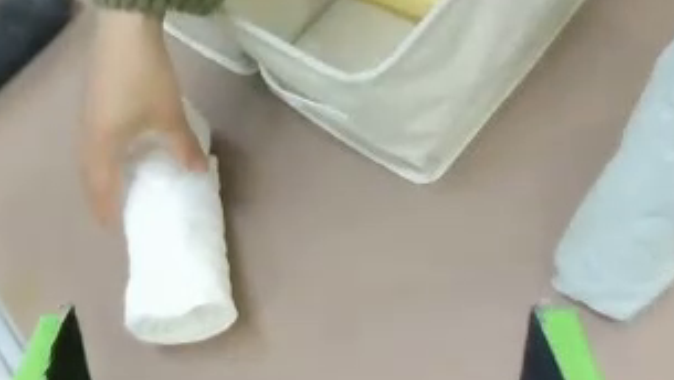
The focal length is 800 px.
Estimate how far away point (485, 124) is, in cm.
61.9
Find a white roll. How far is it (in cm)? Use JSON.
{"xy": [177, 290], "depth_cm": 56.8}
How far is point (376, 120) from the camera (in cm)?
55.7
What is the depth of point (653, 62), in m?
0.584
